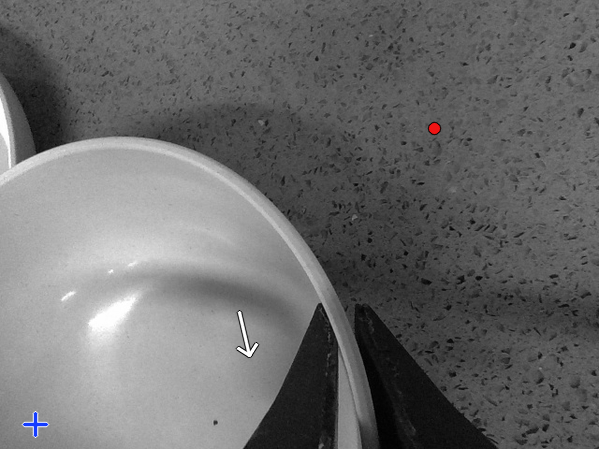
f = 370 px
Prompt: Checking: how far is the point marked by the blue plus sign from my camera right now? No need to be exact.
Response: roughly 123 mm

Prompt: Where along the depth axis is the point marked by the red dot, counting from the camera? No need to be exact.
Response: roughly 136 mm

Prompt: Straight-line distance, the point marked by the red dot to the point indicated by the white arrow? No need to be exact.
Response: roughly 104 mm

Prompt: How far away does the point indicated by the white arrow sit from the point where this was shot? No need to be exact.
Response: roughly 123 mm

